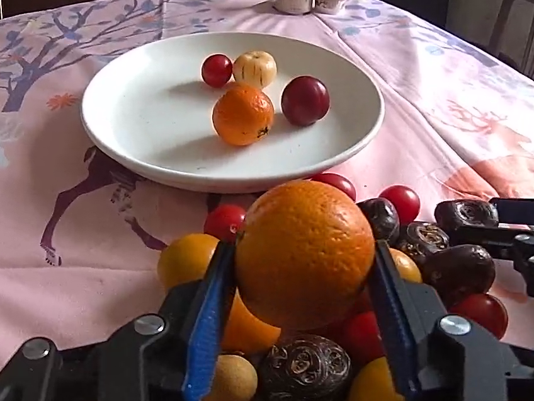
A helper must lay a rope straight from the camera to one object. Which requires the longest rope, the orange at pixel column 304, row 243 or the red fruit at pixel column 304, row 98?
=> the red fruit
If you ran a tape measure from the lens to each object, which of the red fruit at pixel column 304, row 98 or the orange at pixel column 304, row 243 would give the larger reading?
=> the red fruit
